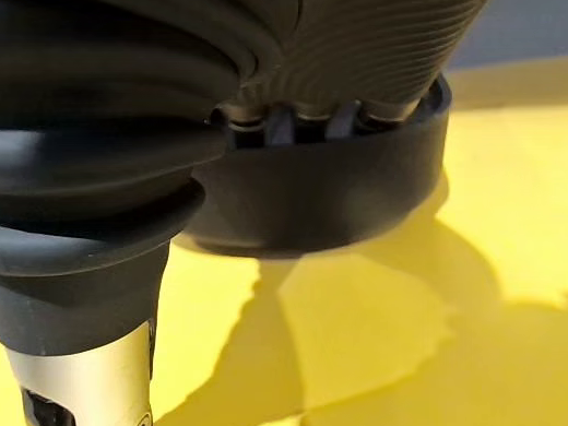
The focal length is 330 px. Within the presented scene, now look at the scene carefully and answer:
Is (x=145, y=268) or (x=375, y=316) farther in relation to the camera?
(x=375, y=316)

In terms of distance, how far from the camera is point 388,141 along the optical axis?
0.12 metres

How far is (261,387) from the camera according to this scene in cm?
10.3

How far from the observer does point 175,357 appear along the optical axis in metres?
0.12

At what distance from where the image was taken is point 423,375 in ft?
0.33

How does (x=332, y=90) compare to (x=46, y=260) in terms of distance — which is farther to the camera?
(x=332, y=90)

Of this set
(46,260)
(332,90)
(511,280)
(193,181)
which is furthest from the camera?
(511,280)

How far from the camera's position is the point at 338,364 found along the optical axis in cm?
10.6

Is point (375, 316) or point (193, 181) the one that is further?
point (375, 316)

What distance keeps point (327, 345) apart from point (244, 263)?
2.21 inches

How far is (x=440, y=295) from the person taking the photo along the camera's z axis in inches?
4.84

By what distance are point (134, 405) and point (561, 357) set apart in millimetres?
115

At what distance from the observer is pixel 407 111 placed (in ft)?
0.34

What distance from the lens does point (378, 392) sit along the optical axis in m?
0.10

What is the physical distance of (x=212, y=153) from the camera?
0.06m

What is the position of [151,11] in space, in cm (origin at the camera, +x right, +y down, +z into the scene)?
(-1.8, -2.7, 4.4)

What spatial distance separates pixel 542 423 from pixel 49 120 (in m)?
0.12

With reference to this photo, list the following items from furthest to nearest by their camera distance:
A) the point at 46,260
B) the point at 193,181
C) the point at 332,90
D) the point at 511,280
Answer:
1. the point at 511,280
2. the point at 332,90
3. the point at 193,181
4. the point at 46,260

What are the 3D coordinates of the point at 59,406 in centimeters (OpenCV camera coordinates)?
(-4.4, 3.8, 6.0)

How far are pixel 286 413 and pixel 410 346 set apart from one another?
44 millimetres

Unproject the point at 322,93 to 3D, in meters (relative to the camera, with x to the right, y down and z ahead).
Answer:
(0.010, -0.032, 0.091)
